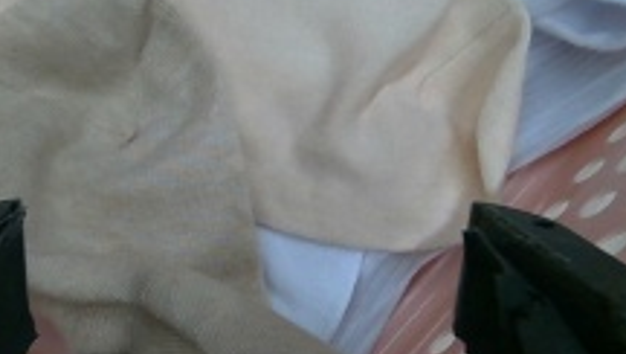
Prompt: What's the distance to the spot at pixel x=418, y=105 from the camera position, in centimeters?
Response: 17.5cm

Prompt: Which of these two is further from the camera: the spot at pixel x=53, y=4, the spot at pixel x=543, y=288?
Response: The spot at pixel x=53, y=4

Prompt: distance camera the spot at pixel x=618, y=88
Use centimeters.
Response: 19.1cm

Prompt: distance the spot at pixel x=618, y=117 and the spot at pixel x=352, y=117
Use centimeters.
Response: 7.9cm

Prompt: What's the range from the camera to the spot at pixel x=618, y=117, in centimeters?
Response: 19.5cm

